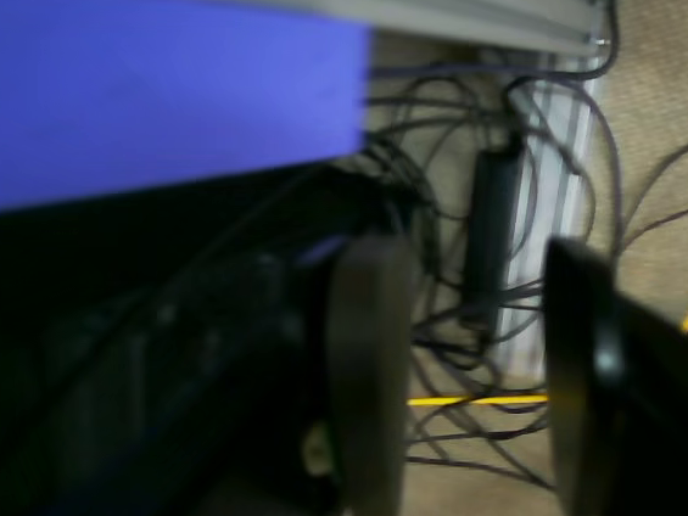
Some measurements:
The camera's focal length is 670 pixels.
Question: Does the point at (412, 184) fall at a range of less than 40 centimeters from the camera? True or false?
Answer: False.

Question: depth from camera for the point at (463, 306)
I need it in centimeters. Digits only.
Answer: 73.4

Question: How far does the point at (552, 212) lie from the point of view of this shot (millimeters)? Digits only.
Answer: 662

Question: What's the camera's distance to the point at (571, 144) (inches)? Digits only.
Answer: 25.5

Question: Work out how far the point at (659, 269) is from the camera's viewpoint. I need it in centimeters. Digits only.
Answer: 64.6

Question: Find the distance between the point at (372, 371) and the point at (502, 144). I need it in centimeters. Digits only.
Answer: 63.5

